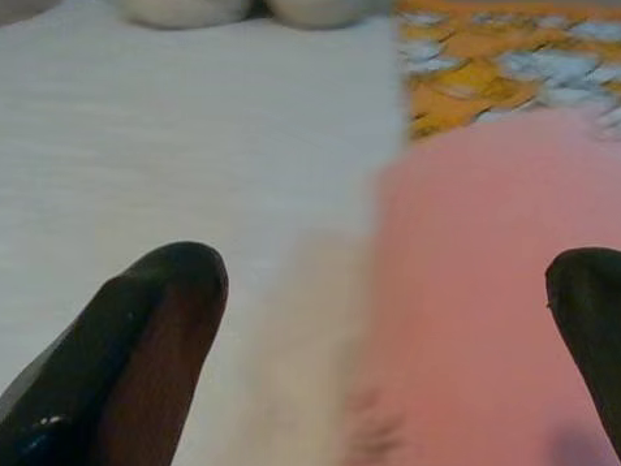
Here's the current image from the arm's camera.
[request] How far does the spot at pixel (323, 332) lie from the point of view of this shot? Answer in inches.
[reply] 14.2 inches
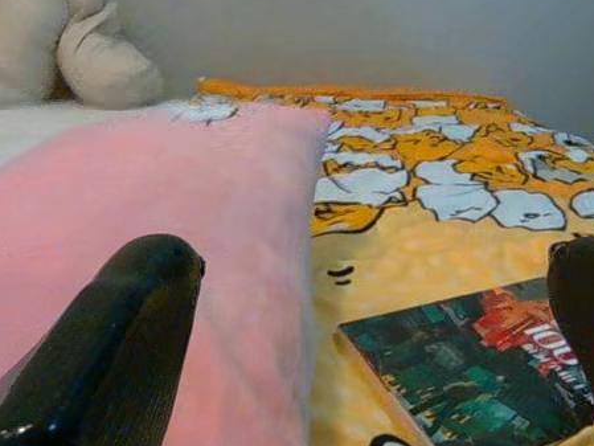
[request] How far does the book near (476, 375) lie from the point of view of this shot? Answer in inches.
[reply] 13.2 inches
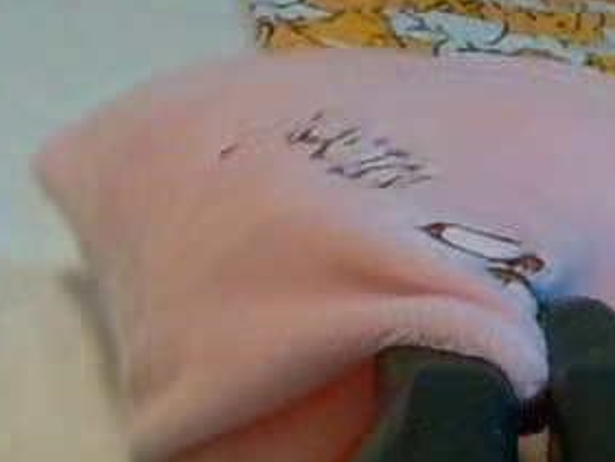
[request] How far does the spot at pixel (576, 460) lie from the point of view of this shot? Answer in inches.
[reply] 2.7 inches
